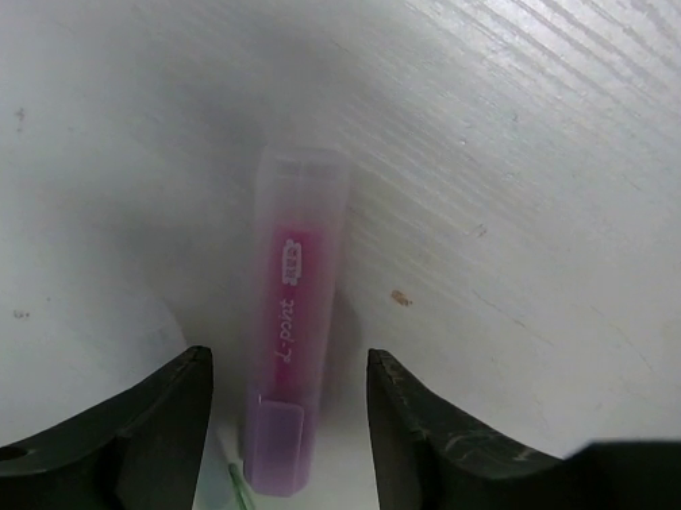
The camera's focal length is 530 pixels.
How far is the pink highlighter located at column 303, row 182 from the end of the gripper fingers? A rough figure will do.
Answer: Around 2 inches.
